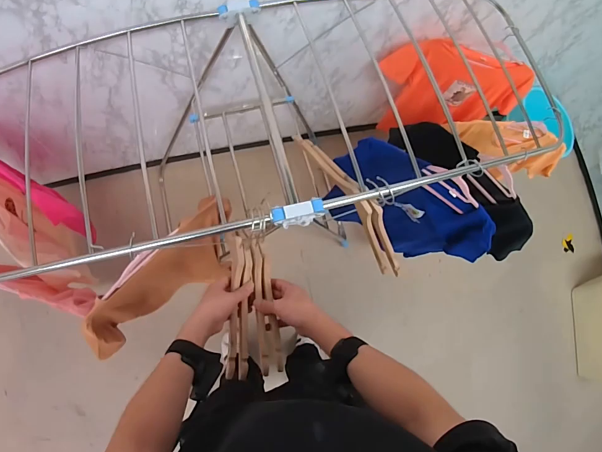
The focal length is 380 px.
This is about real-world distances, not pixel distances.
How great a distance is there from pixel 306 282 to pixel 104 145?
91.0 cm

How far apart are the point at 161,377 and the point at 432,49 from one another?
104.1 centimetres

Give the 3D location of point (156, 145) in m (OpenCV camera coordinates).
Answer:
(-0.536, -0.298, 1.322)

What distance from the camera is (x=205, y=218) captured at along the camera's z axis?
771 mm

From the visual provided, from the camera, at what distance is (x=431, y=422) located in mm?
358

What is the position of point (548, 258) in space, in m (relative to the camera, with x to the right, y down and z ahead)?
(1.395, 0.196, 1.808)

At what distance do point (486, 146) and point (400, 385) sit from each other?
752 millimetres

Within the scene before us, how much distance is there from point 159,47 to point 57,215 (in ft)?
1.645

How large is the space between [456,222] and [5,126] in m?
1.308

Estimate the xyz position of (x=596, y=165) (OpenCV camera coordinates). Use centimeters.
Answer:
(174.7, -32.0, 172.1)

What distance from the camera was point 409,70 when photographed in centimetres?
106.8

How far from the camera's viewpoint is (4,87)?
691 millimetres

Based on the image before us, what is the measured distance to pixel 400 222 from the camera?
3.722 feet

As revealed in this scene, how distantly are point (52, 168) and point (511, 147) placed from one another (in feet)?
5.034

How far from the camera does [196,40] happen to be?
81.6 centimetres

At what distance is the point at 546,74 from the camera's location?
1.531m

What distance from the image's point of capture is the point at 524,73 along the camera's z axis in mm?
960

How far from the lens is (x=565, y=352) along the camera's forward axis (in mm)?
1598
